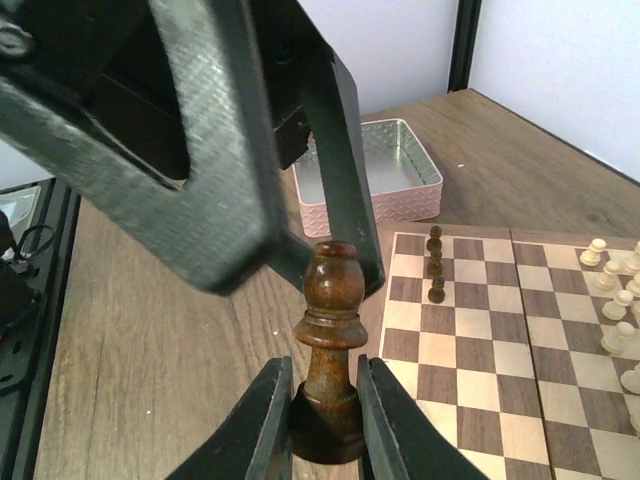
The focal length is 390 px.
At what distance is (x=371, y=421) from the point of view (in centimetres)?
7.2

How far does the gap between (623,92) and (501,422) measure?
477 millimetres

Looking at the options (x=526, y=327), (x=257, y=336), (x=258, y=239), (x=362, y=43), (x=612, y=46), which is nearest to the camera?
(x=258, y=239)

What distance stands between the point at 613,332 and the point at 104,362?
1.483ft

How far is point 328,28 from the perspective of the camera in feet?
2.141

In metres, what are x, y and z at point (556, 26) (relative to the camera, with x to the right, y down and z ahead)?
(0.349, -0.313, 0.566)

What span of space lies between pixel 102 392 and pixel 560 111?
71.4 centimetres

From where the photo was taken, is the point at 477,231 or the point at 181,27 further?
the point at 477,231

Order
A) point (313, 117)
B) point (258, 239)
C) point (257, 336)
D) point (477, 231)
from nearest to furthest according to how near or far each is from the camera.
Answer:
point (258, 239) → point (313, 117) → point (257, 336) → point (477, 231)

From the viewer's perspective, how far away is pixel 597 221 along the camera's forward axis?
0.452m

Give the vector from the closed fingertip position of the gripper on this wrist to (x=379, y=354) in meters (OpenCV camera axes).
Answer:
(0.050, 0.062, 0.234)

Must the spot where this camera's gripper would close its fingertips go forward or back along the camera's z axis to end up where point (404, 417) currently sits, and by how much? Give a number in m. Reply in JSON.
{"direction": "back", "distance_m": 0.031}

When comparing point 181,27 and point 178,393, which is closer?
point 181,27

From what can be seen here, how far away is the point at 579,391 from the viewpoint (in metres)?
0.288

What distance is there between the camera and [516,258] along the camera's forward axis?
0.388 metres

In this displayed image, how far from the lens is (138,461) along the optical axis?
308 millimetres

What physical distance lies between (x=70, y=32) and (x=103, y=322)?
15.97 inches

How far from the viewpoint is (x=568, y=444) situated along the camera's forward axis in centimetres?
26.3

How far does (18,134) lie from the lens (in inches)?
2.74

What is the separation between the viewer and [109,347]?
390 mm

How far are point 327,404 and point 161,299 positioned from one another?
0.395m

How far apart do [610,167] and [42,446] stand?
2.430 feet

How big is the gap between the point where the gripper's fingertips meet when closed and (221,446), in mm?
42

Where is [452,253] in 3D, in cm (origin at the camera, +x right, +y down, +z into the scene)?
(13.9, 1.4, 40.3)

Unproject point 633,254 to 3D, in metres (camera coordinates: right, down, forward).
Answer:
(0.297, 0.014, 0.363)

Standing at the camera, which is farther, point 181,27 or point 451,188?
point 451,188

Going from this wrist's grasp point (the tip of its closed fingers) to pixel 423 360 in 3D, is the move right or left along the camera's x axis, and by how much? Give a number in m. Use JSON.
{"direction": "right", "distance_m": 0.085}
